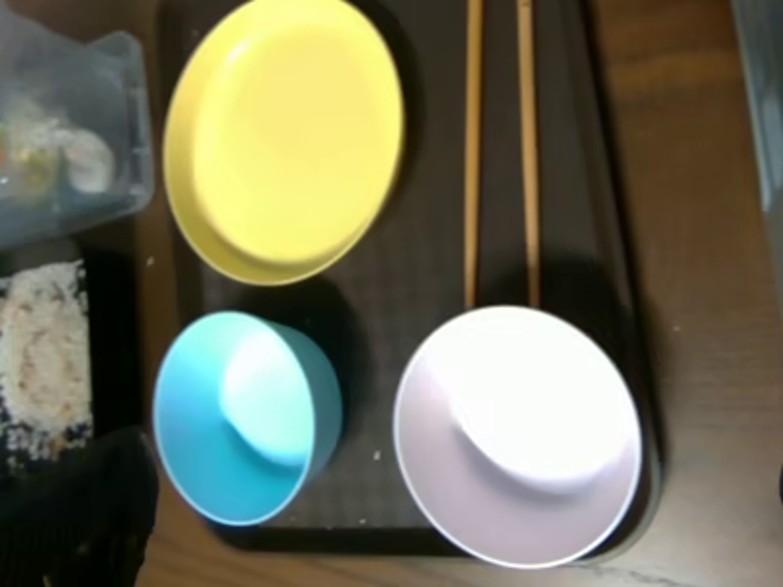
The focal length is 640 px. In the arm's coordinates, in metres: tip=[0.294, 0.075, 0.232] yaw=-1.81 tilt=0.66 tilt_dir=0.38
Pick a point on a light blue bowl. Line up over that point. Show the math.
Light blue bowl: pixel (247, 396)
Going straight down, the gripper lands at: (656, 360)
Offset right in the image ≈ -0.255 m
Offset up in the image ≈ -0.034 m
Image right, in the arm's axes = (cos(yaw), sin(yaw)) = (cos(-1.81), sin(-1.81)) = (-0.237, -0.972)
Image up, in the arm's axes = (-sin(yaw), cos(yaw)) = (0.972, -0.237)
Move = offset right × image right + offset up × image up = -0.255 × (-0.237, -0.972) + (-0.034) × (0.972, -0.237) = (0.027, 0.256) m
Target = tip + move = (0.294, 0.075) + (0.027, 0.256) = (0.321, 0.331) m
Length of the move = √(0.027² + 0.256²) = 0.257 m
Lined up to begin with (within 0.02 m)? 0.257 ≥ 0.02, so no
